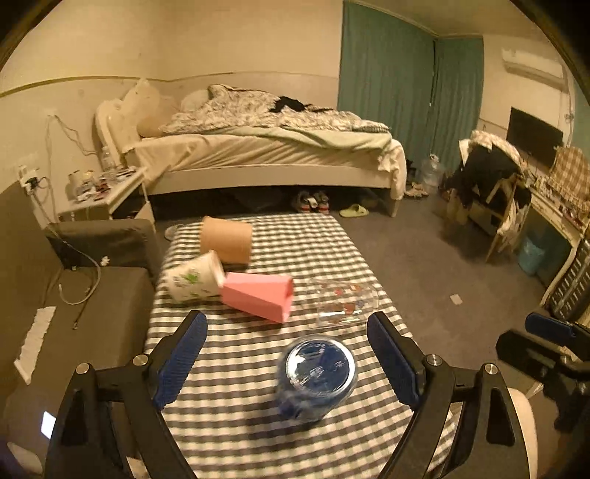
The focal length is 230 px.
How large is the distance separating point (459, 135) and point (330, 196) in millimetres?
2337

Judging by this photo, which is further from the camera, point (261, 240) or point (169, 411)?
point (261, 240)

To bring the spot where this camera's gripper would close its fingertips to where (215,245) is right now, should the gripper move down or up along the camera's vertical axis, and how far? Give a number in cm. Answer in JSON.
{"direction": "up", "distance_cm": 4.6}

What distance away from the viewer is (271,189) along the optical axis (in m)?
1.678

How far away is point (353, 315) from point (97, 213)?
1068 millimetres

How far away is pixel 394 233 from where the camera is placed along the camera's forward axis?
1492 millimetres

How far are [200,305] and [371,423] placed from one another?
29.5 cm

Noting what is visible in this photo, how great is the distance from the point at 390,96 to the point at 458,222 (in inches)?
82.07

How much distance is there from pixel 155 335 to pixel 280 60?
9.492 ft

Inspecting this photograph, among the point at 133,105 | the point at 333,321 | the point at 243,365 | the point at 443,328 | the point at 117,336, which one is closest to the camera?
the point at 243,365

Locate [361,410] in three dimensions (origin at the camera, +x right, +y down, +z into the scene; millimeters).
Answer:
(90, 191, 215)

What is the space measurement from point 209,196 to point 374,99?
2.496m

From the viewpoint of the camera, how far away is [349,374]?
6.44 inches

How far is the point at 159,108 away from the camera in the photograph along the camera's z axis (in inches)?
62.28

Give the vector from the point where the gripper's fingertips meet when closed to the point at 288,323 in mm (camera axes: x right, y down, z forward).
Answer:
(3, 68, 189)

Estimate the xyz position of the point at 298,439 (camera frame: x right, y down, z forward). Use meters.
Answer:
(0.013, 0.208, 0.189)

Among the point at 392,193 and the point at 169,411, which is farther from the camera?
the point at 392,193

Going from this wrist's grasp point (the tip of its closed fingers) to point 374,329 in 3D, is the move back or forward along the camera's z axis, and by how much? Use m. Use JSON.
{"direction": "back", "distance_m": 0.022}

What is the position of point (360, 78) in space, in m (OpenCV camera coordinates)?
(0.960, -2.255, 2.183)

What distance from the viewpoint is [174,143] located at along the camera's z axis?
1.148m

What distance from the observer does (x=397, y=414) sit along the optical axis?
0.204 meters

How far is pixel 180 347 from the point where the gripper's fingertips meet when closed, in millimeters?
66

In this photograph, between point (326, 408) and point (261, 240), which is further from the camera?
point (261, 240)

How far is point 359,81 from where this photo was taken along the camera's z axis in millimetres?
2205

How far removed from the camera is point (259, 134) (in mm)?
1220

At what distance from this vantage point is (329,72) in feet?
6.890

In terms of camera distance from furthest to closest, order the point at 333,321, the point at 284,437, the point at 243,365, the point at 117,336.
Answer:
the point at 117,336 > the point at 333,321 > the point at 243,365 > the point at 284,437
